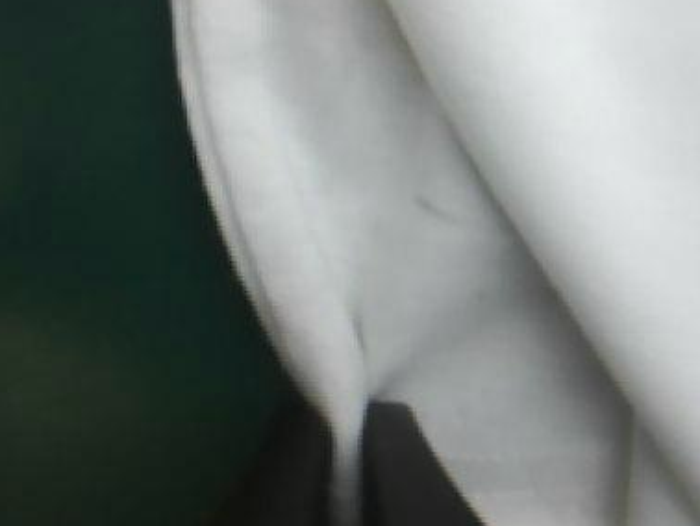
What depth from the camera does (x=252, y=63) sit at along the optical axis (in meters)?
0.10

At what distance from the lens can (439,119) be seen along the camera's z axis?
10.6 cm

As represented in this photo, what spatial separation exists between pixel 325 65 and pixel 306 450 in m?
0.04

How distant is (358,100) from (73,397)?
5.4 centimetres

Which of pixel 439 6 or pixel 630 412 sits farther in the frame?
pixel 630 412

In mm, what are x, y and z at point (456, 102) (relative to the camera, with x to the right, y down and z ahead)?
(12, -18, 100)

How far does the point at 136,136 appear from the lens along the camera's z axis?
0.11 m

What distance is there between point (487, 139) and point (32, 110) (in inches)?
2.09

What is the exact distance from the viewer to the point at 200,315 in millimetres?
118

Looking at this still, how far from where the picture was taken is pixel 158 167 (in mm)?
110

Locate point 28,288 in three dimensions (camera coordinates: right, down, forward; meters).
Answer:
(-0.040, 0.003, 0.115)

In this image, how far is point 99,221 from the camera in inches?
4.42

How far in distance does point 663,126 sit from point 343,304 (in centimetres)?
4.2

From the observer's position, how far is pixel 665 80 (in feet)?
0.33

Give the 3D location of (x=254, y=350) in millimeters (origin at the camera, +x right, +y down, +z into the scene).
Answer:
(-12, 11, 120)

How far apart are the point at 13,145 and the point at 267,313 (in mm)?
36

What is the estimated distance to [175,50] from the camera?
0.11 meters

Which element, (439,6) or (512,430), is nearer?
(439,6)

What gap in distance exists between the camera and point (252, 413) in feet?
0.41

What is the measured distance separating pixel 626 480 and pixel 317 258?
2.06 inches
